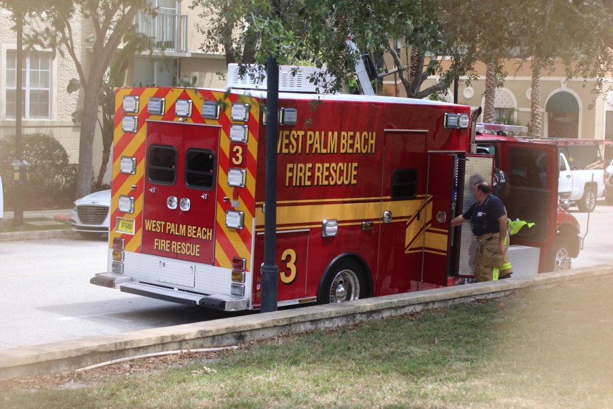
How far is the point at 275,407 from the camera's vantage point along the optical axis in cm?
602

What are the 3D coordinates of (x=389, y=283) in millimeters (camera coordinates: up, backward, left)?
(-992, -10734, -1043)

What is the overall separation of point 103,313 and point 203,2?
9.44 metres

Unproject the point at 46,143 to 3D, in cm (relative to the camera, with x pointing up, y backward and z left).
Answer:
(169, -2355, 718)

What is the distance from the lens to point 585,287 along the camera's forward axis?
11.6m

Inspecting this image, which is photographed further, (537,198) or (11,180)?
(11,180)

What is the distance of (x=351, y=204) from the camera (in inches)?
399

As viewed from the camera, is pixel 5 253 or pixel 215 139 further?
pixel 5 253

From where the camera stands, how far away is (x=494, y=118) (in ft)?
125

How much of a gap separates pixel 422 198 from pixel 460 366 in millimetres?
4063

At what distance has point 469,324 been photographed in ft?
29.8

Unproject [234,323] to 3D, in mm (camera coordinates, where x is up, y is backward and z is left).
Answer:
(-1134, -8125, 686)

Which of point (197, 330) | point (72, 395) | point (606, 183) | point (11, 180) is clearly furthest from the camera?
point (606, 183)

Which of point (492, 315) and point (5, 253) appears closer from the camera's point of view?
point (492, 315)

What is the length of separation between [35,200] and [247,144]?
15.7 meters

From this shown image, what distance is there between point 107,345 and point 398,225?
15.3ft

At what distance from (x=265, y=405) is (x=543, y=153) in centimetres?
764

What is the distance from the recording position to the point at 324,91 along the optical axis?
10.3 metres

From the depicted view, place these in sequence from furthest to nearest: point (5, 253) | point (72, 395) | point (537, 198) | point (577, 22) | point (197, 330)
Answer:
point (5, 253) > point (537, 198) > point (577, 22) > point (197, 330) > point (72, 395)

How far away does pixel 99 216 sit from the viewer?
17391 mm

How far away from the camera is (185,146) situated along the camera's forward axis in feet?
32.0

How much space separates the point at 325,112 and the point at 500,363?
3.70 metres

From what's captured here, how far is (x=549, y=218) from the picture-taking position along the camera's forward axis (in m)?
12.6
